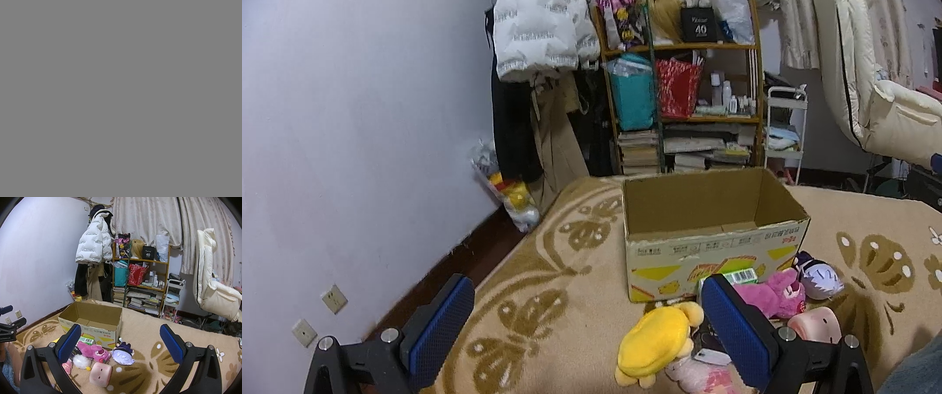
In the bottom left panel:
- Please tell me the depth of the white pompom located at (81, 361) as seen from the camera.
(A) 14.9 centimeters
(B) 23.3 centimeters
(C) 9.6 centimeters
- (B) 23.3 centimeters
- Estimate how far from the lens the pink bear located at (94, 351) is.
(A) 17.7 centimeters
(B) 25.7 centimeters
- (B) 25.7 centimeters
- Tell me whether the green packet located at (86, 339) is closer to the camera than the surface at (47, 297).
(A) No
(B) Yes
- (B) Yes
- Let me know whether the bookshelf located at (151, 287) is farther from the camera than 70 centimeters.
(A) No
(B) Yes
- (B) Yes
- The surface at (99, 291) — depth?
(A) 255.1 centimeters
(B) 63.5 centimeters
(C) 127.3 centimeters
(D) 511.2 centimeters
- (C) 127.3 centimeters
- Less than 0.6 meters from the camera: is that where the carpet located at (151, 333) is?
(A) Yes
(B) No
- (A) Yes
